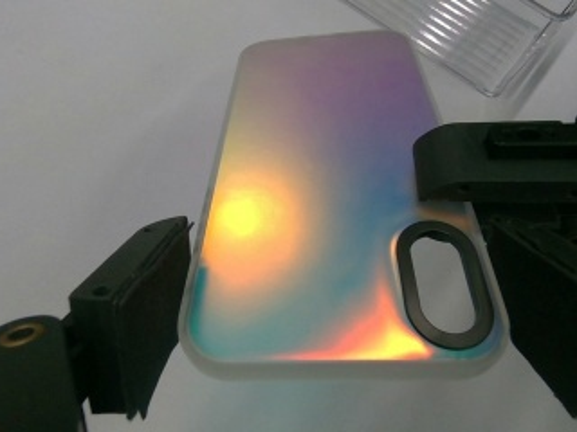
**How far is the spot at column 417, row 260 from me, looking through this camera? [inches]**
9.3 in

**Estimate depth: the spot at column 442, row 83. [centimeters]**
28.9 cm

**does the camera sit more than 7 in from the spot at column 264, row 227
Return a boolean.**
false

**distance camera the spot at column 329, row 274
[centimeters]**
8.7 cm

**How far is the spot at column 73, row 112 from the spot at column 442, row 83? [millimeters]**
259 mm

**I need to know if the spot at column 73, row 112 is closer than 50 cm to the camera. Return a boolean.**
true

